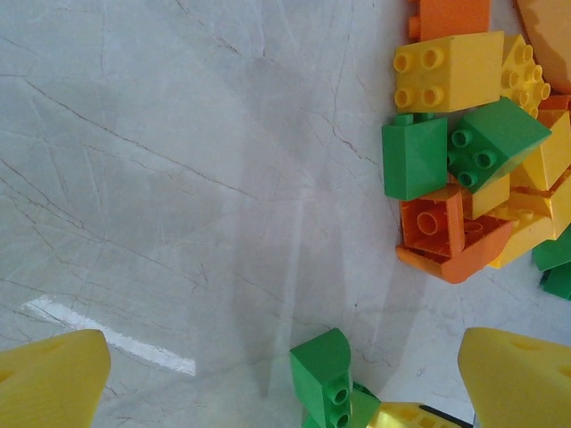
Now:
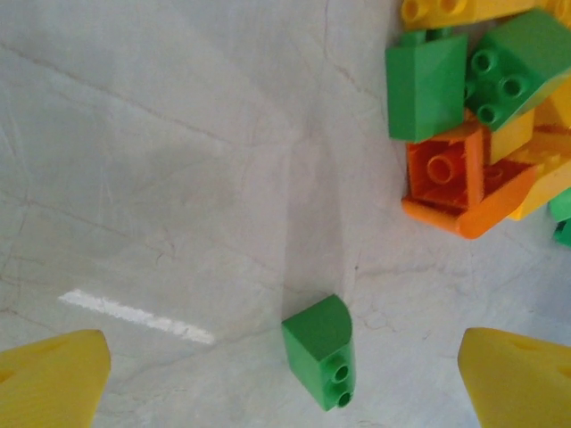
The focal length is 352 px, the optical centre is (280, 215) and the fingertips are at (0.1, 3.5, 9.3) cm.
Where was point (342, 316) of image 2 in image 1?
[342, 346]
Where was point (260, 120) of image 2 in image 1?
[281, 181]
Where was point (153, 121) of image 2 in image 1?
[201, 181]
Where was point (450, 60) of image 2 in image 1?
[433, 136]
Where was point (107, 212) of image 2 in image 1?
[160, 250]
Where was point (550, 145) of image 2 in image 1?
[526, 204]
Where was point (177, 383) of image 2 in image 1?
[199, 399]
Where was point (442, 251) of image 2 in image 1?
[433, 294]
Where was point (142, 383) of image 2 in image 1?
[170, 396]
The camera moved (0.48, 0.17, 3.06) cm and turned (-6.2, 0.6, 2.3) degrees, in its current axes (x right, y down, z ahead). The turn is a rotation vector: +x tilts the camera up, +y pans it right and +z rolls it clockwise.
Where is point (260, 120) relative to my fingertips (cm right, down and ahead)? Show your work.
Same point in image 1: (281, 181)
Lens distortion: small
Corrected for the turn = (281, 181) rotated by (6.2, -0.6, -2.3) degrees = (275, 142)
Disparity in y = 142 − 120 = 22 px
Pixels from centre = 142 − 215 = -73 px
Depth = (focal length × move down − pixels from centre × move ahead) ÷ disparity = (352 × 0.17 − (-73) × 3.06) ÷ 22 = (59.84 − (-223.38)) ÷ 22 = 283.22 ÷ 22 = 12.9 cm
Right of the camera = (x − centre x) × depth ÷ focal length = (260 − 280) × 12.9 ÷ 352 = -0.7 cm
Down from the camera = (y − centre y) × depth ÷ focal length = (120 − 215) × 12.9 ÷ 352 = -3.5 cm
From the fingertips = (right, down, depth) − fingertips = (-0.7, -3.5, 12.9) − (0.1, 3.5, 9.3) = (-0.8, -7.0, 3.6) cm
If I closed now, would that point be between the fingertips? no
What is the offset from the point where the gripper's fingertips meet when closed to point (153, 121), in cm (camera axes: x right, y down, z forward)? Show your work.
Same point in image 1: (201, 181)
Lens distortion: small
Corrected for the turn = (201, 181) rotated by (6.2, -0.6, -2.3) degrees = (194, 145)
Disparity in x = 194 − 153 = 41 px
Pixels from centre = 194 − 280 = -86 px
Depth = (focal length × move right − pixels from centre × move ahead) ÷ disparity = (352 × 0.48 − (-86) × 3.06) ÷ 41 = (168.96 − (-263.16)) ÷ 41 = 432.12 ÷ 41 = 10.5 cm
Right of the camera = (x − centre x) × depth ÷ focal length = (153 − 280) × 10.5 ÷ 352 = -3.8 cm
Down from the camera = (y − centre y) × depth ÷ focal length = (121 − 215) × 10.5 ÷ 352 = -2.8 cm
From the fingertips = (right, down, depth) − fingertips = (-3.8, -2.8, 10.5) − (0.1, 3.5, 9.3) = (-3.9, -6.3, 1.2) cm
If I closed now, would that point be between the fingertips? no
